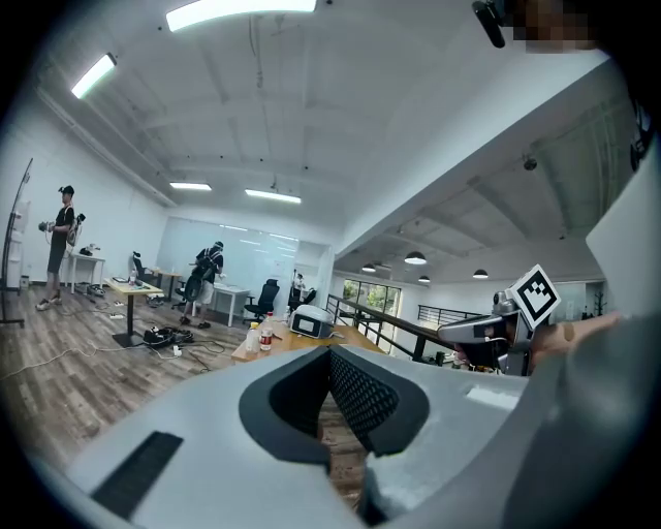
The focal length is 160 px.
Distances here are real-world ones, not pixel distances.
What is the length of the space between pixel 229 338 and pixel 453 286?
8.503 m

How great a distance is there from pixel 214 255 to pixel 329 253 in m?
2.960

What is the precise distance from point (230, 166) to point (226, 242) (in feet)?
6.703

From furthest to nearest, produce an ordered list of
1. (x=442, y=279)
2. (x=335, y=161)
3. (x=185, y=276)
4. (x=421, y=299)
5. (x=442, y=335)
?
1. (x=421, y=299)
2. (x=442, y=279)
3. (x=185, y=276)
4. (x=335, y=161)
5. (x=442, y=335)

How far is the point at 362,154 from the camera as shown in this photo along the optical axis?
269.8 cm

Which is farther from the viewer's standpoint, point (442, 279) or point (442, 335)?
point (442, 279)

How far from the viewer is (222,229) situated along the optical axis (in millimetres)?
3954

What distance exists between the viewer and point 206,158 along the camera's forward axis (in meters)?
3.020

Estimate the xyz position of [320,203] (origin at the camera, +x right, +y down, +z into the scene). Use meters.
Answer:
(-0.309, -1.911, 4.508)

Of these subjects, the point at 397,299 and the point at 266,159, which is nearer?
the point at 266,159

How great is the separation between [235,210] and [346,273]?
4979 millimetres

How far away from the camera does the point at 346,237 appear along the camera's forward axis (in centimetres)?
375.2

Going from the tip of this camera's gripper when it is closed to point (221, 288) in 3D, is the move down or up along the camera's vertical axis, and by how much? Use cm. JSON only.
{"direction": "down", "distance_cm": 44.7}

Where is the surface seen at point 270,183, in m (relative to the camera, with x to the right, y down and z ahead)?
(-1.666, -2.272, 3.823)

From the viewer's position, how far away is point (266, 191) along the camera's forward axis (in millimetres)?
3073

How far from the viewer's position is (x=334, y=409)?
1239mm

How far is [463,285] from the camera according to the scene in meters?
5.721

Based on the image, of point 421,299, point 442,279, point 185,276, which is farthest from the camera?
point 421,299

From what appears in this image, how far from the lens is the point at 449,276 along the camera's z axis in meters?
6.244

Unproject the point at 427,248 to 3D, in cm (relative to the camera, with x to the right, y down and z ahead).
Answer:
(398.3, -73.4, 585.1)

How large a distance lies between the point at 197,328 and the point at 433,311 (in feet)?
30.128

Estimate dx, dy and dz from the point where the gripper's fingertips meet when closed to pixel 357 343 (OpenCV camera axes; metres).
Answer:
(0.221, 0.607, 1.129)

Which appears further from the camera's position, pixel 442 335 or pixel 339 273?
pixel 339 273

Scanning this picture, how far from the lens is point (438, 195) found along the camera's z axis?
1210 millimetres

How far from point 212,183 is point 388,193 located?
5.127 m

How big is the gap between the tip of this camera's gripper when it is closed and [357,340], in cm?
139.0

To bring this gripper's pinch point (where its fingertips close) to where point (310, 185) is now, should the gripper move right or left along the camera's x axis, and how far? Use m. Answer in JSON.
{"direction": "left", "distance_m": 0.547}
